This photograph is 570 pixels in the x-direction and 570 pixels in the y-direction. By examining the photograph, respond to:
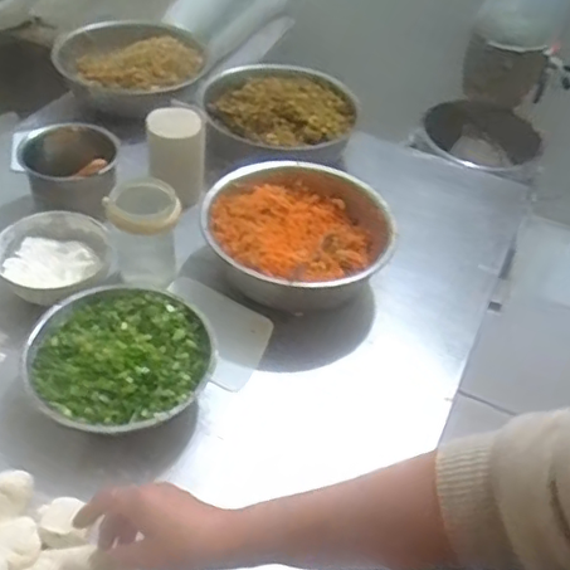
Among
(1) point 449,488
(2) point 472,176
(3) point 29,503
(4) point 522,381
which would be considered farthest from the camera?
(4) point 522,381

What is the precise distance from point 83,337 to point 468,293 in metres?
0.506

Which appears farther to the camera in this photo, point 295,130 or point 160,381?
point 295,130

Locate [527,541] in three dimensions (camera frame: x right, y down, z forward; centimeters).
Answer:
(14.0, 14.8, 40.3)

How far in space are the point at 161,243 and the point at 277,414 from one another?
277 mm

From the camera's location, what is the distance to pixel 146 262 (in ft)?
2.913

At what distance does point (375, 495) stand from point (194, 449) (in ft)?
0.944

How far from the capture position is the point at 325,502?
1.645 ft

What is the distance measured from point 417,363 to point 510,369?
1.059 m

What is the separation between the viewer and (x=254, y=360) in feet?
2.687

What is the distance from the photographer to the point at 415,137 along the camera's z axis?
1959 mm

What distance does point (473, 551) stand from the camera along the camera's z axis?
17.76 inches

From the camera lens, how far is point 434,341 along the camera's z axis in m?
0.884

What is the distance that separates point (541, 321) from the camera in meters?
1.984

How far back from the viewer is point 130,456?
27.73 inches

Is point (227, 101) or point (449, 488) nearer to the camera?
point (449, 488)

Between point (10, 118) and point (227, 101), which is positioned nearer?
point (227, 101)

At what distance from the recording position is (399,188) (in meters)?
1.103

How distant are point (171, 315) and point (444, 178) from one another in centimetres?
56.2

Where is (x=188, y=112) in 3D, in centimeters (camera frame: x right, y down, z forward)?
(-14.0, -25.0, 100.6)

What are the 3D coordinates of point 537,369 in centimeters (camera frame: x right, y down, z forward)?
(66.4, 22.2, 184.4)

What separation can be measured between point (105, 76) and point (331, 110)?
0.375 m

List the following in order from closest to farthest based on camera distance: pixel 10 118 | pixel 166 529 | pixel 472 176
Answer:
pixel 166 529, pixel 472 176, pixel 10 118
